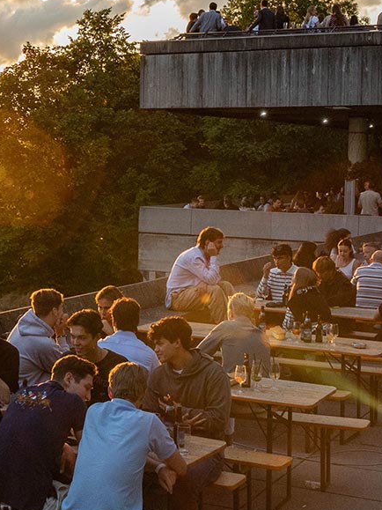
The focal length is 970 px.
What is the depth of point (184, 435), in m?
6.820
